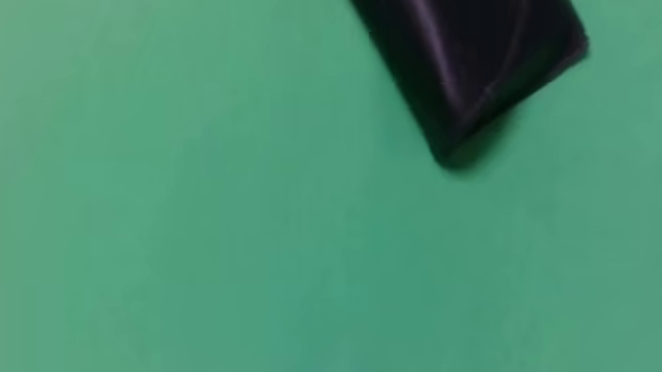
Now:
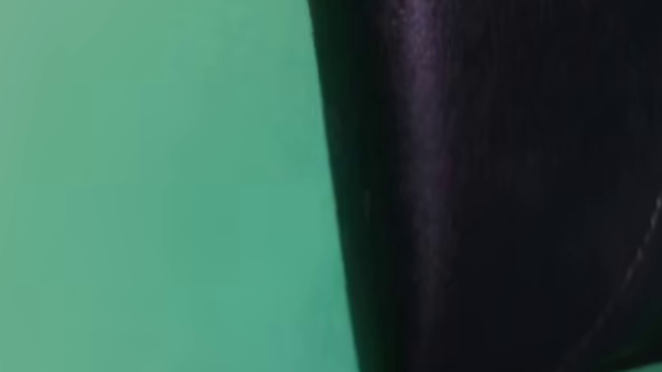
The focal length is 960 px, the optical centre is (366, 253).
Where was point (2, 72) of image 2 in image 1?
[206, 21]
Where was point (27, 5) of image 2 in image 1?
out of view
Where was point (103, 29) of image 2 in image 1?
out of view
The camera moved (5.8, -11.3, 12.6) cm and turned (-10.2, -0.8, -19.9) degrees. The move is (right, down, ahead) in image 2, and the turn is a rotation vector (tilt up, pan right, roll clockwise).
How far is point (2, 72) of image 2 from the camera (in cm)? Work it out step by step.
Same point in image 1: (206, 21)
Lens distortion: small
With the camera's turn undone = (206, 21) rotated by (10.2, 0.8, 19.9) degrees = (334, -208)
Shift in x = 334 - 2 = 332 px
Pixels from centre = 334 - 366 = -32 px
Depth = (focal length × move right - pixels from centre × move ahead) / shift = (960 × 5.8 - (-32) × 12.6) / 332 = (5568 - (-403.2)) / 332 = 5971.2 / 332 = 18.0 cm
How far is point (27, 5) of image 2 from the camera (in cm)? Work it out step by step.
Same point in image 1: out of view, so can't triangulate
Depth by eye ≈ 18.1 cm
